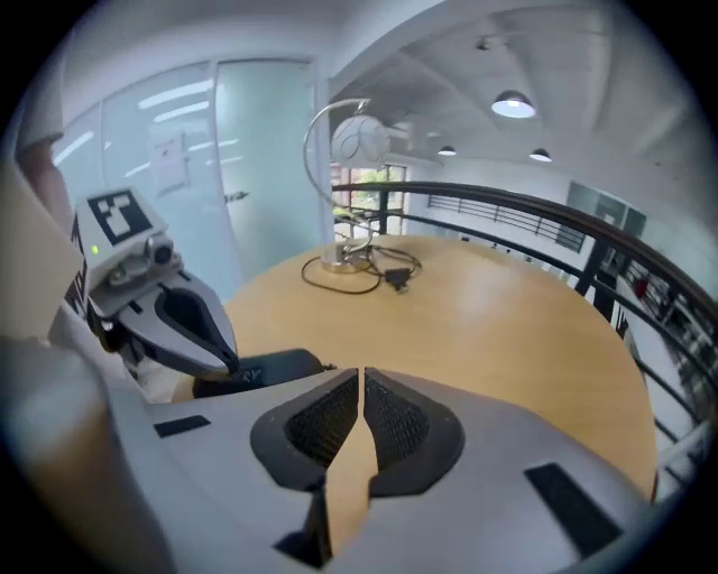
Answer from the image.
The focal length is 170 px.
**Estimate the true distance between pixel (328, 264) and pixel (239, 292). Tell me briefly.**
Just about 240 millimeters.

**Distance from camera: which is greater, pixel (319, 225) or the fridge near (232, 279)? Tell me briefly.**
There isn't a fridge in this view.

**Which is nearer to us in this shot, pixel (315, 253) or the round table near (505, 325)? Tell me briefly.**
The round table near (505, 325).

